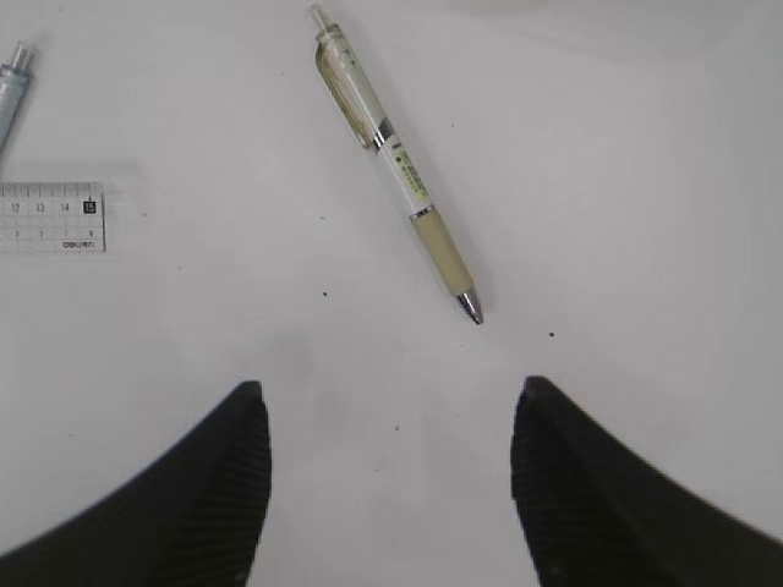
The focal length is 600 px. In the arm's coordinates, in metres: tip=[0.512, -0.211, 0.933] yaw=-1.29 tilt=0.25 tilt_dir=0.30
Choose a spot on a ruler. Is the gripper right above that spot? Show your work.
Ruler: at (44, 217)
Where the gripper would land: (383, 271)
Error right in the picture: about -0.144 m
Error up in the picture: about 0.024 m
Picture right, in the arm's axes = (cos(yaw), sin(yaw)) = (cos(-1.29), sin(-1.29)) = (0.277, -0.961)
Picture up, in the arm's axes = (-sin(yaw), cos(yaw)) = (0.961, 0.277)
Move = error right * picture right + error up * picture up = -0.144 * (0.277, -0.961) + 0.024 * (0.961, 0.277) = (-0.017, 0.145) m
New position = tip + move = (0.512, -0.211) + (-0.017, 0.145) = (0.495, -0.066) m
Distance to move = sqrt((-0.017)^2 + 0.145^2) = 0.146 m
Lined up (within 0.02 m)? 0.146 >= 0.02, so no
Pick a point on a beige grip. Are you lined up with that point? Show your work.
Beige grip: at (431, 226)
Where the gripper would land: (383, 271)
Error right in the picture: about 0.020 m
Error up in the picture: about 0.021 m
Picture right, in the arm's axes = (cos(yaw), sin(yaw)) = (cos(-1.29), sin(-1.29)) = (0.277, -0.961)
Picture up, in the arm's axes = (-sin(yaw), cos(yaw)) = (0.961, 0.277)
Move = error right * picture right + error up * picture up = 0.020 * (0.277, -0.961) + 0.021 * (0.961, 0.277) = (0.026, -0.013) m
New position = tip + move = (0.512, -0.211) + (0.026, -0.013) = (0.538, -0.224) m
Distance to move = sqrt(0.026^2 + (-0.013)^2) = 0.029 m
Lined up (within 0.02 m)? 0.029 >= 0.02, so no
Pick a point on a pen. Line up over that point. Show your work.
Pen: at (340, 70)
Where the gripper would land: (383, 271)
Error right in the picture: about -0.017 m
Error up in the picture: about 0.084 m
Picture right, in the arm's axes = (cos(yaw), sin(yaw)) = (cos(-1.29), sin(-1.29)) = (0.277, -0.961)
Picture up, in the arm's axes = (-sin(yaw), cos(yaw)) = (0.961, 0.277)
Move = error right * picture right + error up * picture up = -0.017 * (0.277, -0.961) + 0.084 * (0.961, 0.277) = (0.076, 0.040) m
New position = tip + move = (0.512, -0.211) + (0.076, 0.040) = (0.588, -0.171) m
Distance to move = sqrt(0.076^2 + 0.040^2) = 0.086 m
Lined up already (within 0.02 m)? 0.086 >= 0.02, so no
